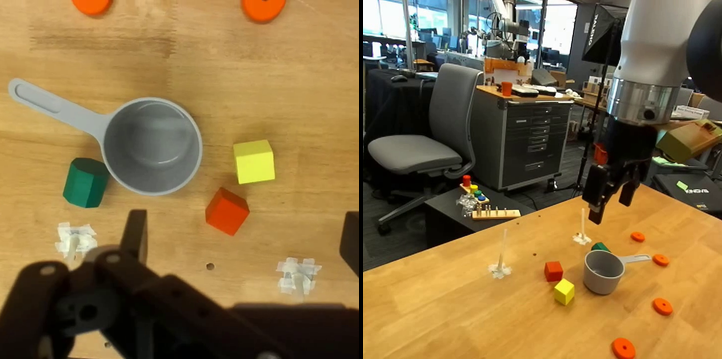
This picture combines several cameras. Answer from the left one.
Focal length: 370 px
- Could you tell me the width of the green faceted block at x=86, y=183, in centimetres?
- 3.8 centimetres
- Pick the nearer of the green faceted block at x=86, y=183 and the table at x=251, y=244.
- the green faceted block
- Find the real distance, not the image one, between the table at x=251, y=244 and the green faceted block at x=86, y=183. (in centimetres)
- 19.0 centimetres
